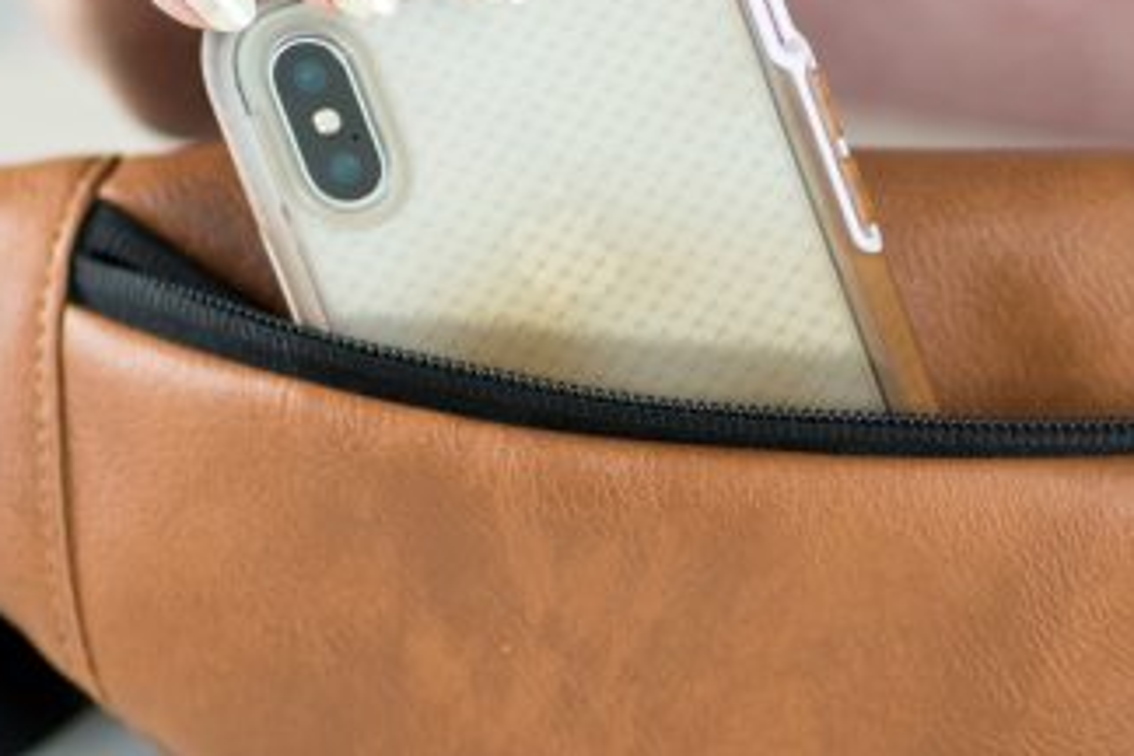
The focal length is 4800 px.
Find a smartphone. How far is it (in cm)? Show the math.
Position in the image: (575, 162)
Endpoints: (204, 71), (876, 246)
Span in the image = sqrt((876 - 204)^2 + (246 - 71)^2) = 694 px
True span: about 9.3 cm
Distance = focal length * true span / span in the image = 4800 * 9.3 / 694 = 64.3 cm
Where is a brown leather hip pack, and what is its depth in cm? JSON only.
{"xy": [1013, 589], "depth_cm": 63.2}
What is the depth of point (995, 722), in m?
0.641
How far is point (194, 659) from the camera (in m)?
0.662
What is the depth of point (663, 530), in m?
0.636
